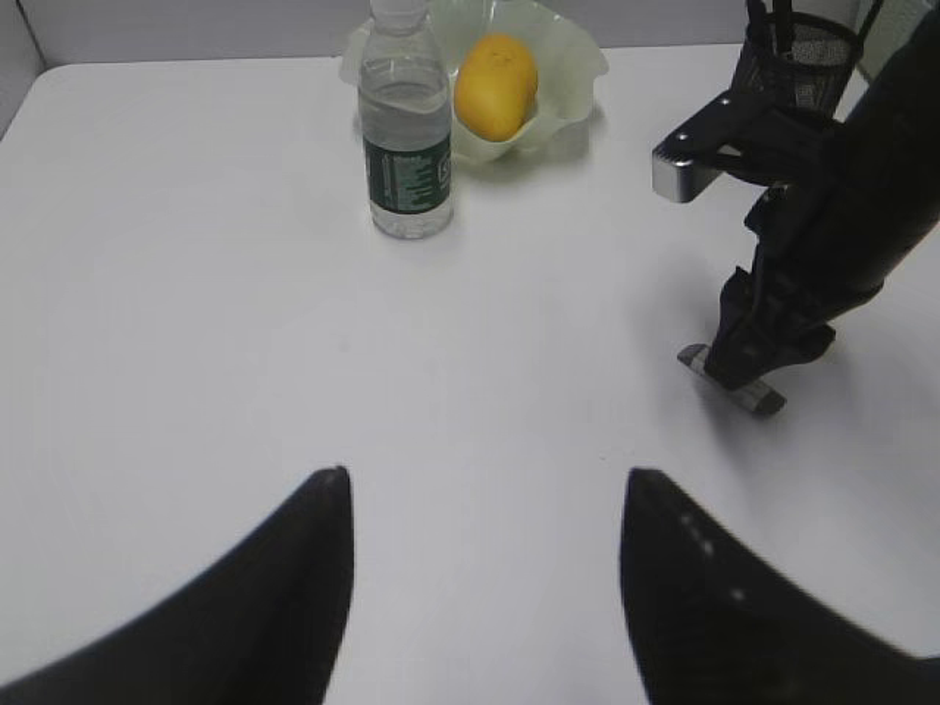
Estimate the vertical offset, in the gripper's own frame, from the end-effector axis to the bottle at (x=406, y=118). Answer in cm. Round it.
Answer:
It's 3 centimetres up.
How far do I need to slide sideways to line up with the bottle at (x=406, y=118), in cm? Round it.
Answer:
4 centimetres to the left, approximately.
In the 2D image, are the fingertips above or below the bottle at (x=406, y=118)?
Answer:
In the 2D image, the fingertips are below the bottle at (x=406, y=118).
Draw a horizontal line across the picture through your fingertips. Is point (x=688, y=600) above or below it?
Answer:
Point (x=688, y=600) appears below the fingertips in the picture.
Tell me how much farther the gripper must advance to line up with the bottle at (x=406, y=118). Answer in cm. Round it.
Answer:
Approximately 35 centimetres.
